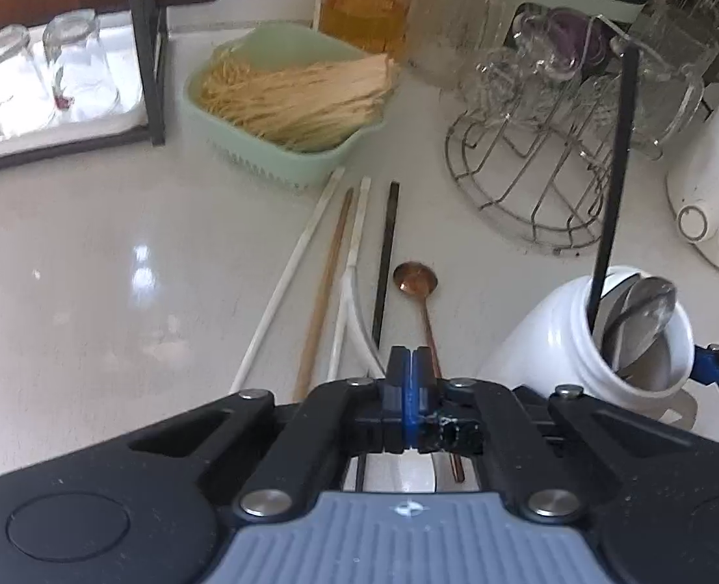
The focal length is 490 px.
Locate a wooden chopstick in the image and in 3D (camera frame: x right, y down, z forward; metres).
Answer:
[325, 299], at (-0.023, 0.005, 0.324)

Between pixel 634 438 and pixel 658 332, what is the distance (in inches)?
5.52

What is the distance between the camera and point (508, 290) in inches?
13.72

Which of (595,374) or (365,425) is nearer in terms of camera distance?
(365,425)

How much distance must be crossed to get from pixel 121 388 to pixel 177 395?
3.7 centimetres

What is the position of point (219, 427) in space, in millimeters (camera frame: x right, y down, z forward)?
(-27, 26, 89)

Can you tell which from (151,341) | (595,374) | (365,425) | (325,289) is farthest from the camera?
(325,289)

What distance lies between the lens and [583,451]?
0.248 ft

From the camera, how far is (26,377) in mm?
262

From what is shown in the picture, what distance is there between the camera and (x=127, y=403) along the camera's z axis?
26.9 centimetres

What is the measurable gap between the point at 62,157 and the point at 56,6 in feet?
0.434

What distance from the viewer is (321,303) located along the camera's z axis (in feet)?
1.056

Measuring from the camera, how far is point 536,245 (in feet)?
1.224

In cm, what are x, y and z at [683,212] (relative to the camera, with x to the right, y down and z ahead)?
(30.7, -7.0, 38.4)

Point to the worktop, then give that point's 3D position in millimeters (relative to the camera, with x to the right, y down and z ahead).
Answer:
(55, 260), at (-223, -17, 304)

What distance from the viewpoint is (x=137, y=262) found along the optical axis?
1.033 ft

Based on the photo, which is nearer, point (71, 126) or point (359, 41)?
point (71, 126)

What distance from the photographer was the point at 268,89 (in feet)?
1.075

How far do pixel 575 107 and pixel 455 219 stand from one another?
0.157 meters
